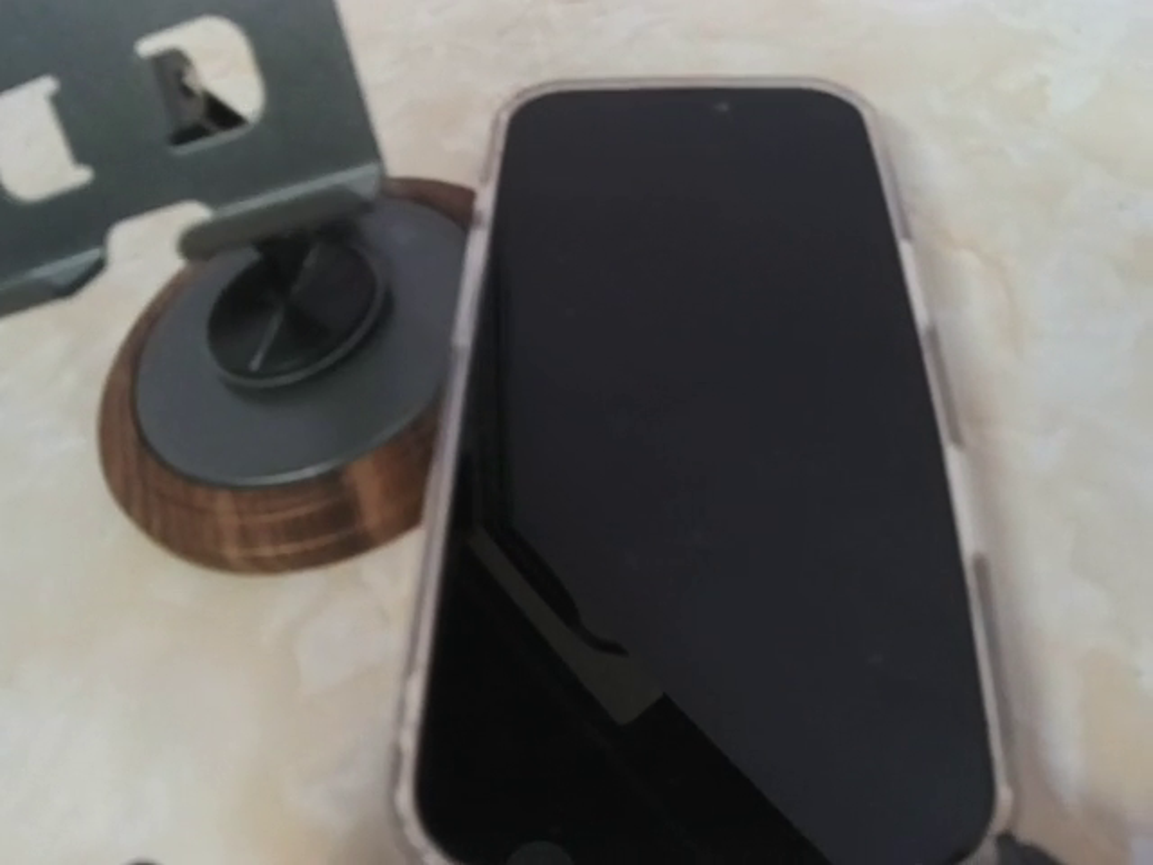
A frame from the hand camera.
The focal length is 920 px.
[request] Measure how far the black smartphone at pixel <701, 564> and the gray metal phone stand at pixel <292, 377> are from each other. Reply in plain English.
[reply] I'd say 7.9 centimetres.
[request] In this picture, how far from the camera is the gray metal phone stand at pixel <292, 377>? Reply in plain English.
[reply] Somewhere near 15.5 centimetres.
